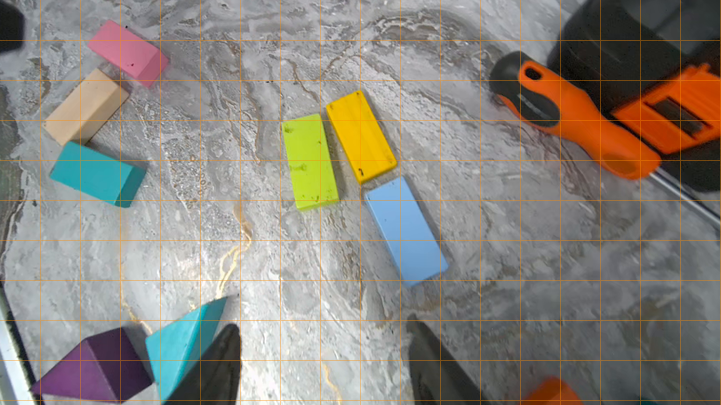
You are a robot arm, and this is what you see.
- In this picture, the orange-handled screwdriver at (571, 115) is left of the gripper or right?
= right
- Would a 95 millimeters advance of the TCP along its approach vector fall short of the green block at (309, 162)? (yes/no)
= Yes
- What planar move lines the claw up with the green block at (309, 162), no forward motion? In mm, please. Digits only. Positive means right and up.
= [-13, 3]
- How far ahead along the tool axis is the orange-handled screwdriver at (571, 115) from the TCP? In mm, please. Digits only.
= 121
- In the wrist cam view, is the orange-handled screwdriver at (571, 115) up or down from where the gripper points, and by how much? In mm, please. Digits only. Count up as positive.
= 34
